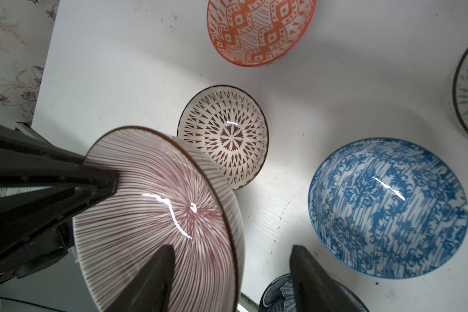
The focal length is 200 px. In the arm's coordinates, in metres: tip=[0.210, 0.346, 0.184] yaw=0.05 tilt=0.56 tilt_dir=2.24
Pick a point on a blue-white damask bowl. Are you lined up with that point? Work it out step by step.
Blue-white damask bowl: pixel (389, 212)
Going straight down, the gripper lands at: (274, 184)
Gap right in the image: about 0.120 m
Gap up in the image: about -0.017 m
Image right, in the arm's axes = (cos(yaw), sin(yaw)) = (cos(0.05), sin(0.05)) = (0.999, 0.050)
Image up, in the arm's axes = (-sin(yaw), cos(yaw)) = (-0.050, 0.999)
Move = gap right * image right + gap up * image up = 0.120 * (0.999, 0.050) + (-0.017) * (-0.050, 0.999) = (0.121, -0.011) m
Target = tip + move = (0.210, 0.346) + (0.121, -0.011) = (0.331, 0.335) m
Length of the move = sqrt(0.121^2 + (-0.011)^2) = 0.121 m
Lined up (within 0.02 m)? 0.121 >= 0.02, so no
